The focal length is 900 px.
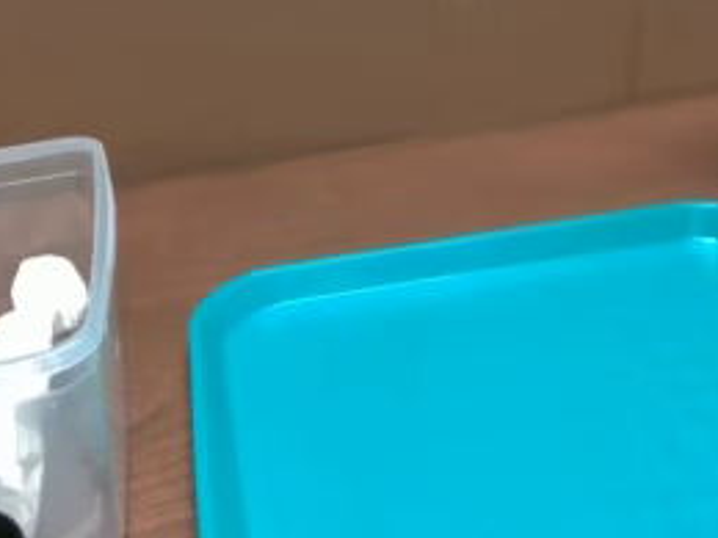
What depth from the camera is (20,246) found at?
1.375ft

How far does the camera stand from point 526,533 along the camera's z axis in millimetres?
318

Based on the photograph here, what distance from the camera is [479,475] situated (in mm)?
345

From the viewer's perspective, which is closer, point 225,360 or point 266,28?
point 225,360

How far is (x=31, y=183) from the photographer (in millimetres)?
407

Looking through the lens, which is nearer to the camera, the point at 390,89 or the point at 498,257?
the point at 498,257

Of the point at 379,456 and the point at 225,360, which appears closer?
the point at 379,456

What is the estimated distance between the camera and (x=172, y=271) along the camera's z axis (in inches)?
19.63

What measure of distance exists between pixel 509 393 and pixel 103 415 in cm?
17.6

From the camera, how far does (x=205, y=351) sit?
40.9 cm

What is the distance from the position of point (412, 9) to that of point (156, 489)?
0.372 metres

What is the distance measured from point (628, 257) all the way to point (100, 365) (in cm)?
29.5

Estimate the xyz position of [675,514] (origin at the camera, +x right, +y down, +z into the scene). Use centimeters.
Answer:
(10.7, 8.5, 32.2)

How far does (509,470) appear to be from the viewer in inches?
13.59

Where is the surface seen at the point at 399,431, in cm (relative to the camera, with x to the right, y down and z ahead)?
(1.5, 6.6, 36.7)

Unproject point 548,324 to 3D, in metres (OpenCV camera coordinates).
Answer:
(0.086, 0.026, 0.428)

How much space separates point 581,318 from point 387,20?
26.1 centimetres

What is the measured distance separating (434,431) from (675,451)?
8.9 centimetres

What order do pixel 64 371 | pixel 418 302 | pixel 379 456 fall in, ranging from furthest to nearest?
pixel 418 302 → pixel 379 456 → pixel 64 371

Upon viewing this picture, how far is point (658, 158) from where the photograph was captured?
0.587 m

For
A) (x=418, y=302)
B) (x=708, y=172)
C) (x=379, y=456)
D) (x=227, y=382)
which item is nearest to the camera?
(x=379, y=456)

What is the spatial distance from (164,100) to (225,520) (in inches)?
13.65

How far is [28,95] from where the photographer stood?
1.868 feet
